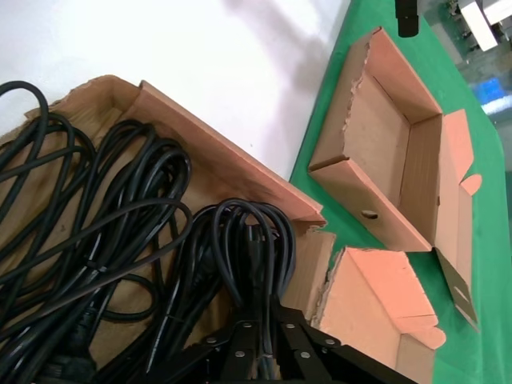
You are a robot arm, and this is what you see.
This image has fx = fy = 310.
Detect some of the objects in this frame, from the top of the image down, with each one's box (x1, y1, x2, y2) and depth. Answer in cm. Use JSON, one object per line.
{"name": "cardboard box", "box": [310, 28, 482, 326], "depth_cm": 45.6}
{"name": "cardboard box", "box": [6, 76, 326, 366], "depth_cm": 25.8}
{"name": "cardboard box", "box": [290, 248, 446, 384], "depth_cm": 32.8}

